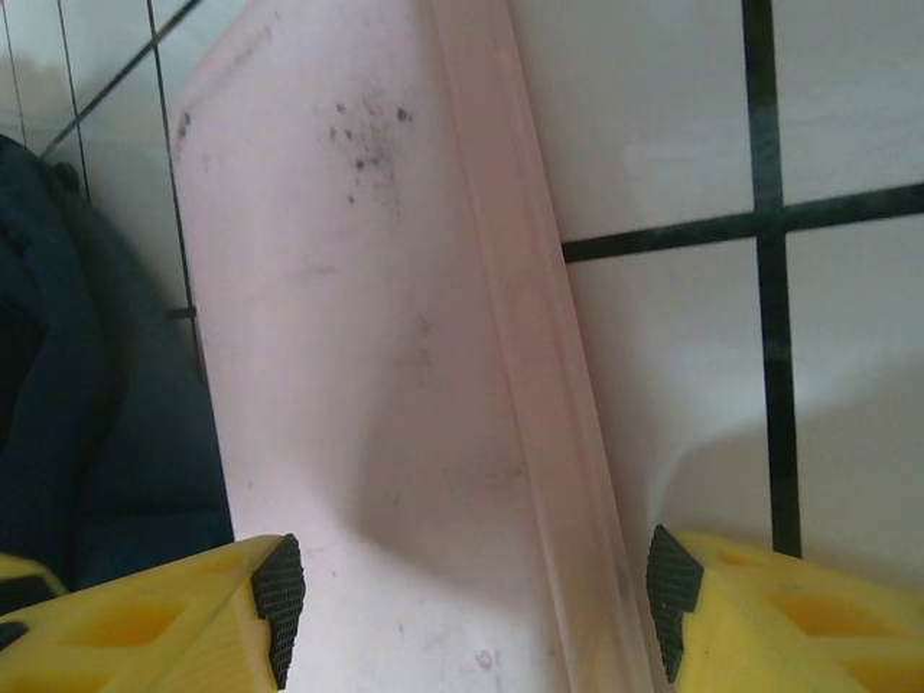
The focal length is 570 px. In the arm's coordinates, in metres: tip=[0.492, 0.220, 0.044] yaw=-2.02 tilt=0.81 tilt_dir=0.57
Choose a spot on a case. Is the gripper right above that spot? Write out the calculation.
Case: at (361, 318)
Where the gripper would land: (474, 563)
Gap right in the picture ≈ -0.017 m
Gap up in the picture ≈ 0.041 m
Picture right, in the arm's axes = (cos(yaw), sin(yaw)) = (cos(-2.02), sin(-2.02)) = (-0.434, -0.901)
Picture up, in the arm's axes = (-sin(yaw), cos(yaw)) = (0.901, -0.434)
Move = gap right × picture right + gap up × picture up = -0.017 × (-0.434, -0.901) + 0.041 × (0.901, -0.434) = (0.044, -0.002) m
New position = tip + move = (0.492, 0.220) + (0.044, -0.002) = (0.536, 0.218) m
Distance to move = √(0.044² + (-0.002)²) = 0.044 m
Lined up (within 0.02 m)? 0.044 ≥ 0.02, so no
